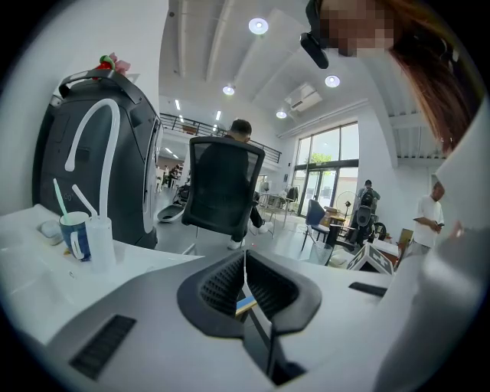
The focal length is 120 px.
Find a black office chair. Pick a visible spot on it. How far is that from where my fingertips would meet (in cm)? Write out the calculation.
Where the fingertips would meet: pixel (251, 247), depth ≈ 11.0 cm
Black office chair: pixel (223, 188), depth ≈ 76.9 cm
Ahead = object depth - fingertip depth = 76.9 - 11.0 = 65.9 cm
Right of the fingertips ≈ -14.7 cm
Down from the fingertips ≈ -9.0 cm
Distance = √(ahead² + right² + down²) = √(65.9² + (-14.7)² + (-9.0)²) = 68.1 cm
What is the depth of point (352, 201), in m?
3.273
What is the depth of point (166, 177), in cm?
500.4
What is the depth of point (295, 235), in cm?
247.8
